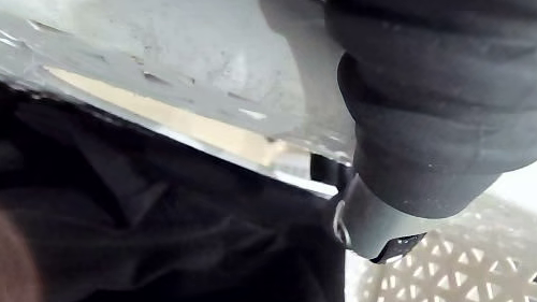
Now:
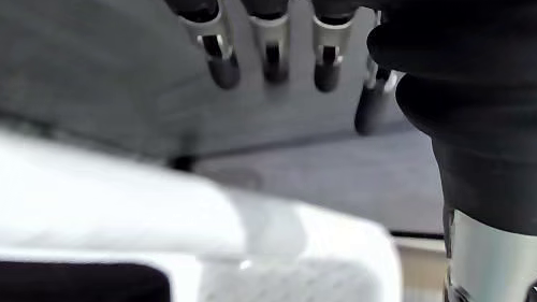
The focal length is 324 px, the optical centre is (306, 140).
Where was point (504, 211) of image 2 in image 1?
on the gripper
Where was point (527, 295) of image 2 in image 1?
on the gripper
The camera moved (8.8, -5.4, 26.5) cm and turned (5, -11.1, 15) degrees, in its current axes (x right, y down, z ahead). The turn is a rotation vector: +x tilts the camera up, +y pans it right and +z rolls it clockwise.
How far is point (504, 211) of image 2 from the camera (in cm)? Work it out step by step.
Match in image 1: it moves with the camera, so can't triangulate
Depth by eye: about 6.7 cm
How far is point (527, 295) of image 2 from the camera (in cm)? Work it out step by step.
Match in image 1: it moves with the camera, so can't triangulate
Depth by eye: about 8.1 cm
